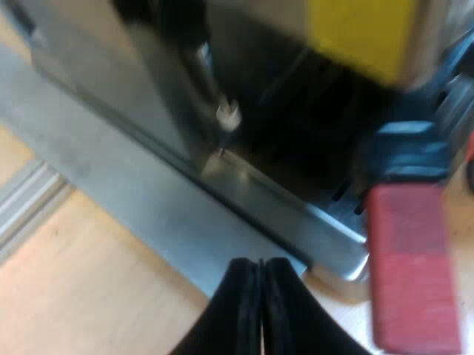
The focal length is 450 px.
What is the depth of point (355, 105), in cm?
30.2
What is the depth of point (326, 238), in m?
0.270
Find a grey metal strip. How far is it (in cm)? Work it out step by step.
Pixel: (165, 210)
Endpoints: (111, 214), (154, 155)
Apparent span = √((154 − 111)² + (214 − 155)²) = 73 px
Real span ≈ 4.8 cm
Depth = focal length × real span ÷ apparent span = 450 × 4.8 ÷ 73 = 29.6 cm
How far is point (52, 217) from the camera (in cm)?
35.2
